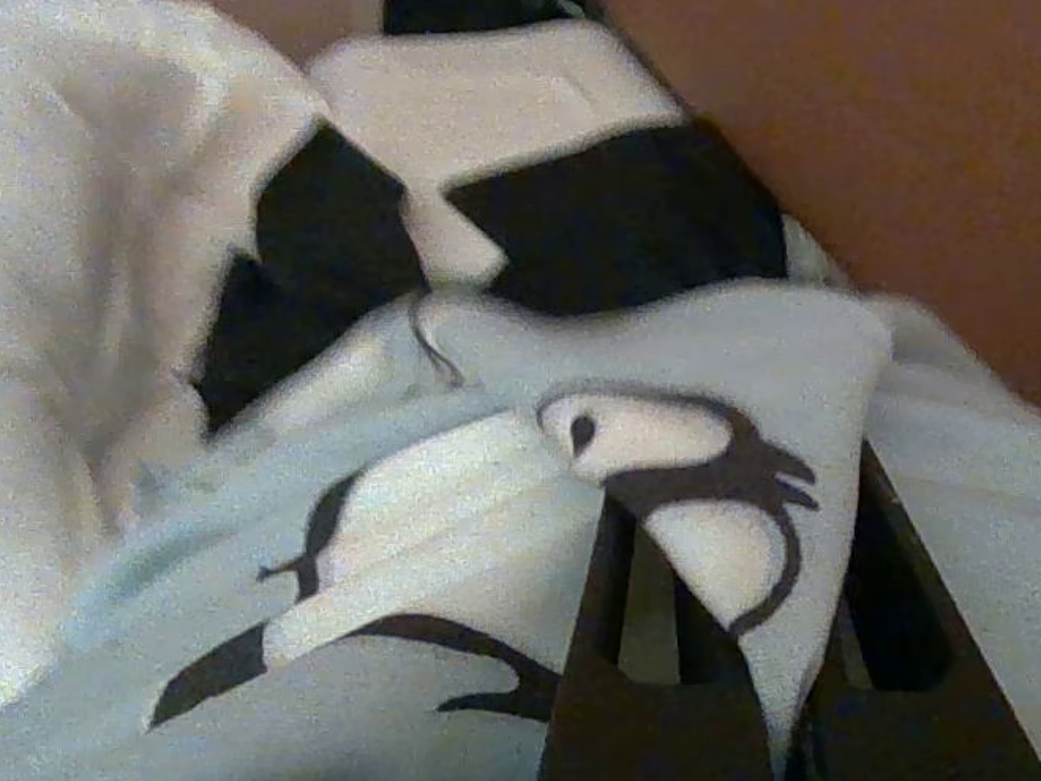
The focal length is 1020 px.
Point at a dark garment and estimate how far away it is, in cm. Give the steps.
Position in the image: (635, 218)
Opposite edges: (499, 245), (769, 191)
Size in pixels = √((769 − 499)² + (245 − 191)²) = 275 px
True size ≈ 21.9 cm
Depth = focal length × true size / size in pixels = 1020 × 21.9 / 275 = 81.2 cm
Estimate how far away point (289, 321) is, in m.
0.75
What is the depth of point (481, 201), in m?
0.81
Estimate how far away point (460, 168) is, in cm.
89.3
